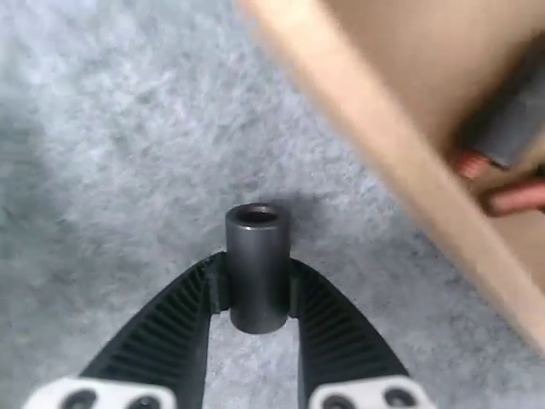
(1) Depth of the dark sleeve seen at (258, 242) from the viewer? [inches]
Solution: The depth is 4.1 inches.
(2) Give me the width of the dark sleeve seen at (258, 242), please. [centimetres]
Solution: Close to 1.8 centimetres.
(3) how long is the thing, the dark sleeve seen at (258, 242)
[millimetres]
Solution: I make the dark sleeve seen at (258, 242) about 40 millimetres.
